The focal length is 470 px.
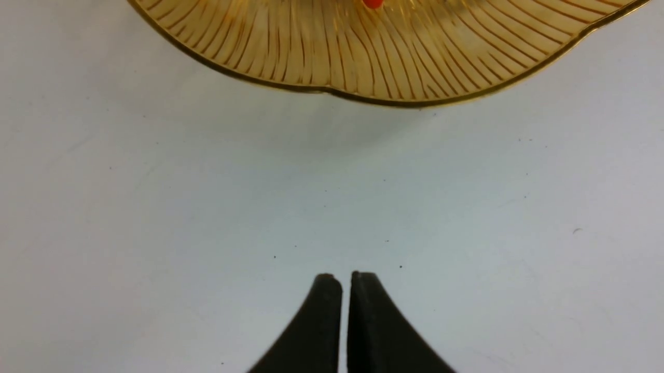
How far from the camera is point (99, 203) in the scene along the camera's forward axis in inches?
9.11

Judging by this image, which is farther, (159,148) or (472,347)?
(472,347)

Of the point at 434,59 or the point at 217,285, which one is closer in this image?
the point at 434,59

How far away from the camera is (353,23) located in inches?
7.57

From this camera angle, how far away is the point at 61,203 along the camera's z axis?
23.2 cm

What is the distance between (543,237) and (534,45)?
0.10m

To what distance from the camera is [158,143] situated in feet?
0.72

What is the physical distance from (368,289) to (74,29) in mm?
181

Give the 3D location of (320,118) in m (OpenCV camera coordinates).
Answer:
(-0.006, -0.034, 0.214)

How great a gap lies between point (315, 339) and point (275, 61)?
0.391 feet

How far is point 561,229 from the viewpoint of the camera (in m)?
0.23

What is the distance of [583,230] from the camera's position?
0.23 m

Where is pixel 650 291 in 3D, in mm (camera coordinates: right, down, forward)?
(163, 51, 242)

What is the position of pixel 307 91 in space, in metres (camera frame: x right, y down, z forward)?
(-0.010, -0.037, 0.172)

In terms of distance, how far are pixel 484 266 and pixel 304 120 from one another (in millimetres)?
117

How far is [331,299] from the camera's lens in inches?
3.89

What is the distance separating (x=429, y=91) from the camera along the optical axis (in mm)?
172

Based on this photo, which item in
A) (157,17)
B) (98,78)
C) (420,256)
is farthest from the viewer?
(420,256)

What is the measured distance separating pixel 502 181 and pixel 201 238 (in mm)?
150

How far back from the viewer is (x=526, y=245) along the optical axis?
0.768 ft

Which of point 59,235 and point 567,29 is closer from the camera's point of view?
point 567,29

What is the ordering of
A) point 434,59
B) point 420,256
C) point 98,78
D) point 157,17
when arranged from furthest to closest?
1. point 420,256
2. point 98,78
3. point 434,59
4. point 157,17
